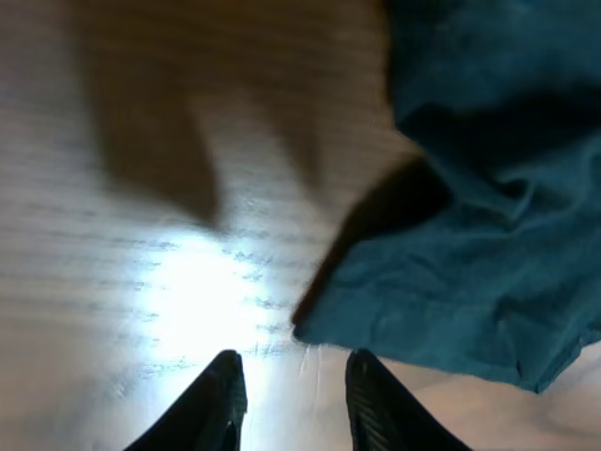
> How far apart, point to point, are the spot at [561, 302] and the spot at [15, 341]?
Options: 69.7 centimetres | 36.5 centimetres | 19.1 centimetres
19.1 centimetres
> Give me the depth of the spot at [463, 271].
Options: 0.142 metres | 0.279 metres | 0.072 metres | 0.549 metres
0.142 metres
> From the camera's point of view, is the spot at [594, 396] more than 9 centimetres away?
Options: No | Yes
Yes
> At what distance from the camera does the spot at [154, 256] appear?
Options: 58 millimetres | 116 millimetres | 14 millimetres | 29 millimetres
116 millimetres
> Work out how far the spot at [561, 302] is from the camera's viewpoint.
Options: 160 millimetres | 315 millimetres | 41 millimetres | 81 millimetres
160 millimetres
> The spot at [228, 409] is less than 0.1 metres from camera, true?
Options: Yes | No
Yes
